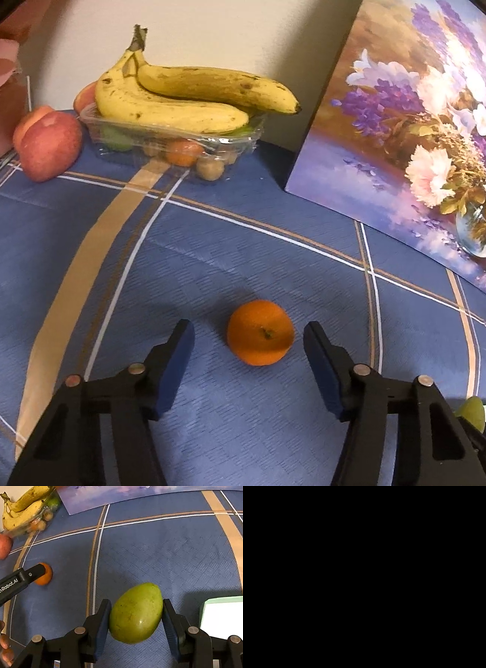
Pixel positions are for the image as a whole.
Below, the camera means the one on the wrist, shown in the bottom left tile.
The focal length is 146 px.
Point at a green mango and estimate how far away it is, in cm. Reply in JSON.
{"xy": [136, 612], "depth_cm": 9.5}
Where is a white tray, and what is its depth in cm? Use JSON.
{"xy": [242, 616], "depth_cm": 12.8}
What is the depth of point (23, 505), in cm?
27.3
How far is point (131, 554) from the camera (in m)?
0.205
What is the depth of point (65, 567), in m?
0.225
